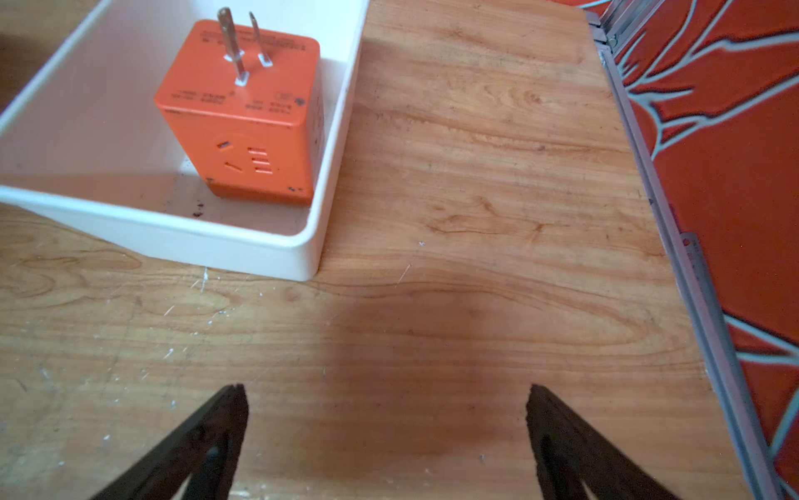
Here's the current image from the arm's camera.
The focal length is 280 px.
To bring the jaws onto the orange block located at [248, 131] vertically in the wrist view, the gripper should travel 7.5 cm up.
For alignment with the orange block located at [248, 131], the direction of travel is left.
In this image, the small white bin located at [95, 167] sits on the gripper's left.
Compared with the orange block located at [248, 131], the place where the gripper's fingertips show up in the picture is lower.
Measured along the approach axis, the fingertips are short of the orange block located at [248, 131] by 6.6 cm.
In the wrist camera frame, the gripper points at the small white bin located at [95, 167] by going up.
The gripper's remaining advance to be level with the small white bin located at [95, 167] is 5.8 cm.
